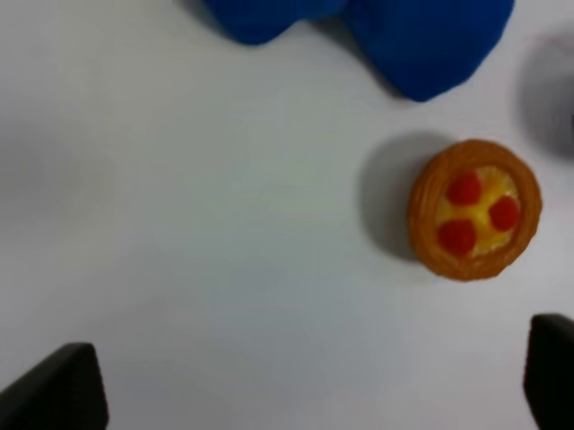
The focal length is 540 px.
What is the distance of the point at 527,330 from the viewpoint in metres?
0.320

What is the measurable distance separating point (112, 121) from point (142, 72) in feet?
0.099

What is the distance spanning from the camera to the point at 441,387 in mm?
316

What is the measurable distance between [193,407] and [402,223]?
0.504ft

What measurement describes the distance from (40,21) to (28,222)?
0.340ft

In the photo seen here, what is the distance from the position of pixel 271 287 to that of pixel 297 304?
0.018m

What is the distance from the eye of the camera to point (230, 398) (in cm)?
30.2

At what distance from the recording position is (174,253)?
0.967ft

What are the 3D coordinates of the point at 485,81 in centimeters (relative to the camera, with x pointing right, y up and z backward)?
(11.2, 7.4, -30.9)

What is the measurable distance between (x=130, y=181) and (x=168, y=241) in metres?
0.038

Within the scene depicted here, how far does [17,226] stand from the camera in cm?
28.5

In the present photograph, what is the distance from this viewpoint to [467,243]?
0.913 feet

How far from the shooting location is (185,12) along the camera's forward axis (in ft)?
0.946

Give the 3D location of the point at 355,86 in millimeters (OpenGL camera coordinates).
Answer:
(38, 69, -301)

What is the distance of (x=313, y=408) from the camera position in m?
0.308

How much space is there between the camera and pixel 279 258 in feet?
0.988

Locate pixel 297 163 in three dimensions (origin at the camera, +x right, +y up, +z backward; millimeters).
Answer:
(6, 27, -300)

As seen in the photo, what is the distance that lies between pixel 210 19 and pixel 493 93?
0.162 m
